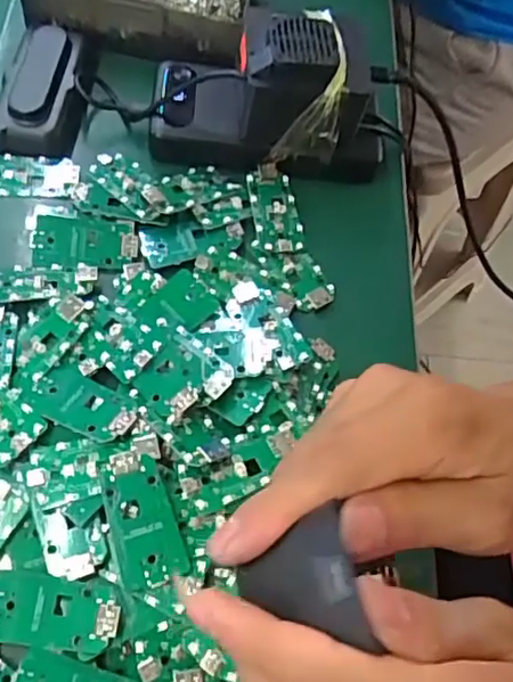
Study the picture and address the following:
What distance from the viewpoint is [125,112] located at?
0.448m

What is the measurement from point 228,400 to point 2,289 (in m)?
0.146

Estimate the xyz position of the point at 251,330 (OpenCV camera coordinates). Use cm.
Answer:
(-0.4, -0.5, 37.6)

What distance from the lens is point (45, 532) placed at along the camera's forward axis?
1.006 ft

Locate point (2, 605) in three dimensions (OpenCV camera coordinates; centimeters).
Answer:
(-11.9, 12.4, 29.2)

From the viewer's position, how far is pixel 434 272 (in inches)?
55.57

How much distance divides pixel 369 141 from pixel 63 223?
21.1cm

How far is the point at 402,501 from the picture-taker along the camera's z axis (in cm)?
20.6

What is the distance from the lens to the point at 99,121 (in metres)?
0.462

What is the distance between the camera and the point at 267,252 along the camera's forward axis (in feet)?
1.372

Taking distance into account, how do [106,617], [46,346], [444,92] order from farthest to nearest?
[444,92]
[46,346]
[106,617]

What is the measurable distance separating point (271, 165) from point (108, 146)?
0.124m

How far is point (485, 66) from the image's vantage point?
2.305ft

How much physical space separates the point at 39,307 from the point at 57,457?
0.316 ft

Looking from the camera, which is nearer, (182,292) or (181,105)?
(182,292)

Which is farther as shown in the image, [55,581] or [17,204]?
[17,204]

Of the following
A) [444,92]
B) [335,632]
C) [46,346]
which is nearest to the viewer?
[335,632]

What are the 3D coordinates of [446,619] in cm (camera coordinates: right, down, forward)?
(5.5, 8.1, 19.0)

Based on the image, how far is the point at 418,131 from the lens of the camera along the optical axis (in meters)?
0.761

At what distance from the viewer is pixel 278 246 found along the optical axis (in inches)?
16.60

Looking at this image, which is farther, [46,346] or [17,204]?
[17,204]

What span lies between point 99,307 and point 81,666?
18.9cm

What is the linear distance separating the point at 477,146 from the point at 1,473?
0.689 meters
